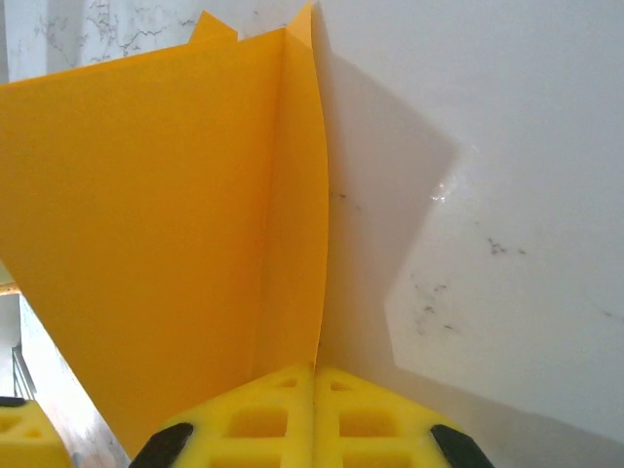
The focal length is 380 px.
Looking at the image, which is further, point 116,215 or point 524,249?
point 116,215

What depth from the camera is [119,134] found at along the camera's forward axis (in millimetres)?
85

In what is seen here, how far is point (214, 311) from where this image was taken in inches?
4.44

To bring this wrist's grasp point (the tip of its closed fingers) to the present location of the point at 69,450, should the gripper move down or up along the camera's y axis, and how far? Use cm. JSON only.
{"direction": "down", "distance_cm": 15.7}

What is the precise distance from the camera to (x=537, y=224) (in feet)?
0.212

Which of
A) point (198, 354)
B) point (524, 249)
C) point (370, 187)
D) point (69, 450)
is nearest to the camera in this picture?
point (524, 249)

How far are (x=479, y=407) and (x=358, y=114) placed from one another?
67 millimetres

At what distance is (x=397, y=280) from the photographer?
0.085m

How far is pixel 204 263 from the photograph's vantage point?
10.7 centimetres

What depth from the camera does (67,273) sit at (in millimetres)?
87

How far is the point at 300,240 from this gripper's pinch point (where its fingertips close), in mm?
37

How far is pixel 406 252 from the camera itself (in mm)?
83

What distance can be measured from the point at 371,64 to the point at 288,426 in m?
0.076

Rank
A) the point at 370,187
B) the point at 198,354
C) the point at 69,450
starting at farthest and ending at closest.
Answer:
the point at 69,450 > the point at 198,354 > the point at 370,187

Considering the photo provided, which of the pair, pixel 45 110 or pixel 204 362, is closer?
pixel 45 110

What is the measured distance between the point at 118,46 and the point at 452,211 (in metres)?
0.190

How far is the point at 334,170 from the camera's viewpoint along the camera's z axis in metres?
0.096

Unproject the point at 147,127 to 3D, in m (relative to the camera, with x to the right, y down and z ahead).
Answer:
(-0.038, -0.026, 0.088)

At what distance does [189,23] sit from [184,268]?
9.4 centimetres

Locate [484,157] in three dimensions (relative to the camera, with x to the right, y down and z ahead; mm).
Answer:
(32, -15, 70)

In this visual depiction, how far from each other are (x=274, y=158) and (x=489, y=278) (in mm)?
65

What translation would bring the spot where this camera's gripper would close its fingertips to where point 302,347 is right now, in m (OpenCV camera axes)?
(-0.003, -0.005, 0.013)

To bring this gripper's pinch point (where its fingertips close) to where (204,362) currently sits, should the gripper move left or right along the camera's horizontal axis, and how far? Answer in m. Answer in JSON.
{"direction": "left", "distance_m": 0.033}

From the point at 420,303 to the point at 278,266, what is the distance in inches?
1.77

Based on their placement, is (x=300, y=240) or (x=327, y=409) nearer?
(x=327, y=409)

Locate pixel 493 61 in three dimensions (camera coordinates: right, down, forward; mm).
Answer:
(32, -31, 68)

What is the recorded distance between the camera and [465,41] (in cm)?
7.1
